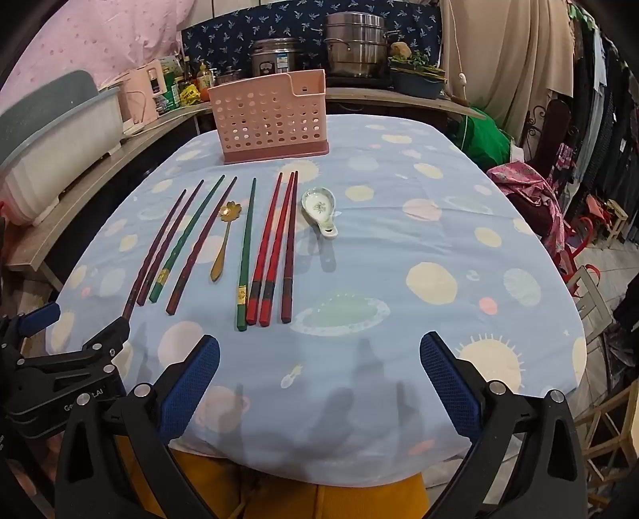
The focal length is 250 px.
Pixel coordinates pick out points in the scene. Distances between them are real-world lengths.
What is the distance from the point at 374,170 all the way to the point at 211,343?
0.32 metres

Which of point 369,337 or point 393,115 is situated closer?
point 369,337

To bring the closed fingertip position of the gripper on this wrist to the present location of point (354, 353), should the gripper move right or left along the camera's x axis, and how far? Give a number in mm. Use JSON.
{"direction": "right", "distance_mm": 23}

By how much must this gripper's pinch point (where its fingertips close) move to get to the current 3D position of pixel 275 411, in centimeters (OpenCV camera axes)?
(-3.1, 5.7, 1.2)

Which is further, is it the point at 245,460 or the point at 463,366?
the point at 245,460

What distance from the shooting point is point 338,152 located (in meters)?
0.38

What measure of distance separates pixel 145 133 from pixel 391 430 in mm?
815

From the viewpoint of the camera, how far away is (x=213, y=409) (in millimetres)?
140

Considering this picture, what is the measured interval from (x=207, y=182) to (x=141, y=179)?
0.51 meters

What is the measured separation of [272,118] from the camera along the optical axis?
1.082ft

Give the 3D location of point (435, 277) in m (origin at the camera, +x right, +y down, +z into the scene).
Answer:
(0.103, 0.008, 0.205)

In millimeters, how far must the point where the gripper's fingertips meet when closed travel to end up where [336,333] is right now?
51

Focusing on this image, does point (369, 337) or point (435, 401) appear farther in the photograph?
point (369, 337)

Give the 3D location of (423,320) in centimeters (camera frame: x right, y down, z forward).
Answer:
(7.9, 4.0, 17.9)

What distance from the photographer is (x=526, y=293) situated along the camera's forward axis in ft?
0.60

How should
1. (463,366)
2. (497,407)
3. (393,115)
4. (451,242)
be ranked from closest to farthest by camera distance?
(497,407), (463,366), (451,242), (393,115)

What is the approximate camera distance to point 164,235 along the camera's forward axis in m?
0.27

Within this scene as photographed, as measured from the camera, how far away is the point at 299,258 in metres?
0.23

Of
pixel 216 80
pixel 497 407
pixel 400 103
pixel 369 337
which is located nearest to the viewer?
pixel 497 407

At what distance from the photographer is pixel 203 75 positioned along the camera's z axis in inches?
34.25

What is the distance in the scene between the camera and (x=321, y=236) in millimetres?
248

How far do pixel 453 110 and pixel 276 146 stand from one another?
2.536ft

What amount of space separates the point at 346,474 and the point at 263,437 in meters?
0.06

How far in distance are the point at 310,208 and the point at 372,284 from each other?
11.8 centimetres

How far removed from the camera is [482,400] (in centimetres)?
5.9

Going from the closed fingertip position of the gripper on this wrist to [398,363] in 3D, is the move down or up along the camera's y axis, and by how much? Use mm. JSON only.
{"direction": "down", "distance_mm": 30}

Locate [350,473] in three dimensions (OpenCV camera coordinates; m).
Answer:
(0.018, 0.126, 0.113)
